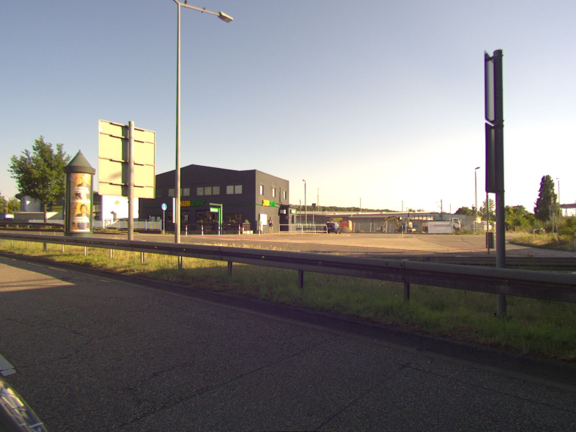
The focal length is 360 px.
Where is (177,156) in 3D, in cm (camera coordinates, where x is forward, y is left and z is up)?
(1349, 415, 218)

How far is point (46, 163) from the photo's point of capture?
3997 centimetres

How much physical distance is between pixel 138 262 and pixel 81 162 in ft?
49.3

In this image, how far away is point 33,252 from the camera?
15.1m

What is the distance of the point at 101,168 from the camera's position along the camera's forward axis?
14.8 meters

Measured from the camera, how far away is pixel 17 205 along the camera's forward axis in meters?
75.0

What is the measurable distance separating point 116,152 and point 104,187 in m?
1.56

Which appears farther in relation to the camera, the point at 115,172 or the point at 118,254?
the point at 115,172

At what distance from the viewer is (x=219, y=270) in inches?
339

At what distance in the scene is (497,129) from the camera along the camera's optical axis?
187 inches

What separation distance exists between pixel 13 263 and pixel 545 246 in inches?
1105

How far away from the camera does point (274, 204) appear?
47.0 metres

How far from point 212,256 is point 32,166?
138 ft

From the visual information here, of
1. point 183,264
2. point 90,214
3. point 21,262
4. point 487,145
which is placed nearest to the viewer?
point 487,145

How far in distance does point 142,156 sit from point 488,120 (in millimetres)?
14876

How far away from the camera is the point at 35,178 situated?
126ft

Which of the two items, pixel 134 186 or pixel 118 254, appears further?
pixel 134 186

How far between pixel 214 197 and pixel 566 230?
115 ft

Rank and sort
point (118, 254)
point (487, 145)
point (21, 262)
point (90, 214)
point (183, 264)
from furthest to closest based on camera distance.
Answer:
point (90, 214) > point (21, 262) > point (118, 254) > point (183, 264) > point (487, 145)

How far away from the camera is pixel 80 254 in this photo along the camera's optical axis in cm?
1375

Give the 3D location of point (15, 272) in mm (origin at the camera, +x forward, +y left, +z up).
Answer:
(10585, 7978, -1600)

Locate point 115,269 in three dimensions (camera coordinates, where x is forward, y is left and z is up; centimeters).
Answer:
(952, 456, -136)

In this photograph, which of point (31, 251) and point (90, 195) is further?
point (90, 195)
